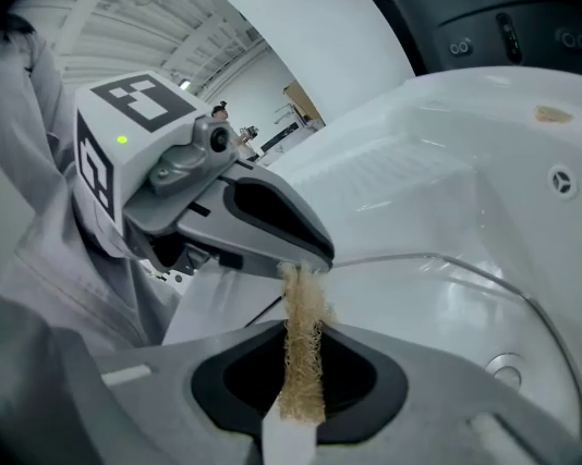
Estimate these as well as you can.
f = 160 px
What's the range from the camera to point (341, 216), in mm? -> 170 millimetres
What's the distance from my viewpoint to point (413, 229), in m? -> 0.154 metres
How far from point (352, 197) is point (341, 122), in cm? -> 21.3 centimetres
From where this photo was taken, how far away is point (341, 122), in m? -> 0.289 metres
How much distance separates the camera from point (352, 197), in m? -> 0.182 metres
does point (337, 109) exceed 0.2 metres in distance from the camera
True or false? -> true
